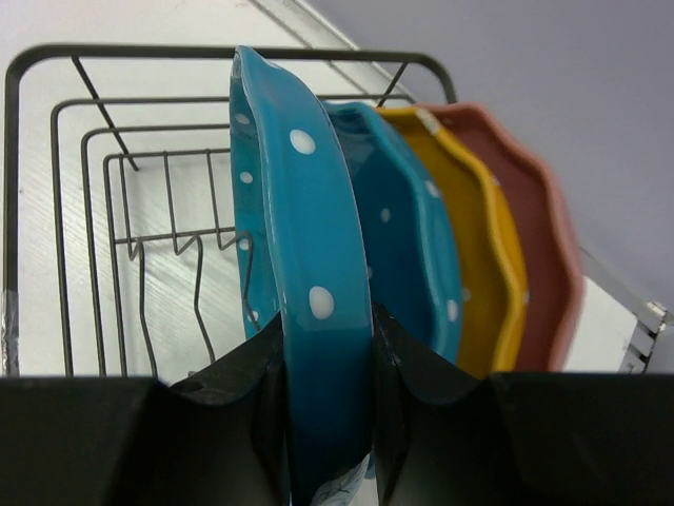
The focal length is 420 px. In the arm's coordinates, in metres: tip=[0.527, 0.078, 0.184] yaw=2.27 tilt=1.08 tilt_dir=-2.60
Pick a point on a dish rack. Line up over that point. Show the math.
Dish rack: pixel (106, 213)
Where the gripper would land: (268, 324)
Offset right in the image ≈ -0.121 m
Offset up in the image ≈ 0.078 m
Image right, in the arm's axes = (cos(yaw), sin(yaw)) = (cos(2.27), sin(2.27)) = (-0.644, 0.765)
Image up, in the arm's axes = (-sin(yaw), cos(yaw)) = (-0.765, -0.644)
Move = offset right × image right + offset up × image up = -0.121 × (-0.644, 0.765) + 0.078 × (-0.765, -0.644) = (0.018, -0.143) m
Target = tip + move = (0.527, 0.078) + (0.018, -0.143) = (0.545, -0.065) m
Distance to move = √(0.018² + (-0.143)²) = 0.144 m
Lined up before moving (within 0.02 m)? 0.144 ≥ 0.02, so no
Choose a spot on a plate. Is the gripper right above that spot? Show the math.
Plate: pixel (530, 185)
Where the gripper would land: (268, 324)
Offset right in the image ≈ 0.090 m
Offset up in the image ≈ 0.056 m
Image right, in the arm's axes = (cos(yaw), sin(yaw)) = (cos(2.27), sin(2.27)) = (-0.644, 0.765)
Image up, in the arm's axes = (-sin(yaw), cos(yaw)) = (-0.765, -0.644)
Move = offset right × image right + offset up × image up = 0.090 × (-0.644, 0.765) + 0.056 × (-0.765, -0.644) = (-0.101, 0.033) m
Target = tip + move = (0.527, 0.078) + (-0.101, 0.033) = (0.426, 0.111) m
Distance to move = √((-0.101)² + 0.033²) = 0.106 m
Lined up (within 0.02 m)? 0.106 ≥ 0.02, so no
